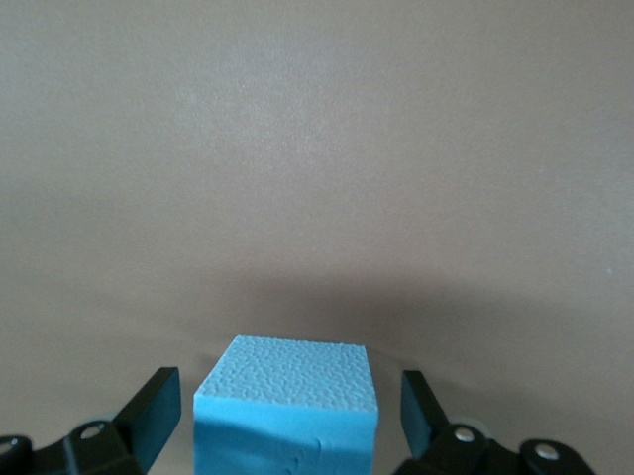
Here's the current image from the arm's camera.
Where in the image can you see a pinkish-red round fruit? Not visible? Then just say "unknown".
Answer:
unknown
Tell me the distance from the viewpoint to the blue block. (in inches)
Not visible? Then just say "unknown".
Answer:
The depth at the blue block is 4.8 inches.
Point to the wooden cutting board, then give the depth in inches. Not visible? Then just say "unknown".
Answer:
unknown
